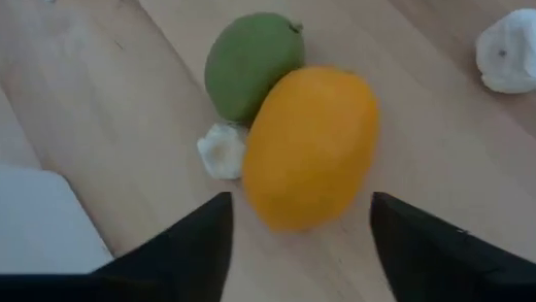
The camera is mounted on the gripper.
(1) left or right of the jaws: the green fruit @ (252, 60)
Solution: Left.
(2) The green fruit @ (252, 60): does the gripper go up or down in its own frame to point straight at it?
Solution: Up.
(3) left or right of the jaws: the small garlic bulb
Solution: Left.
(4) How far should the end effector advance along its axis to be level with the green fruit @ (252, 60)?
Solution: About 7.2 cm.
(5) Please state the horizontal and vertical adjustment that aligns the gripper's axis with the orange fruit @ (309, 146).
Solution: 0.3 cm right, 0.9 cm up.
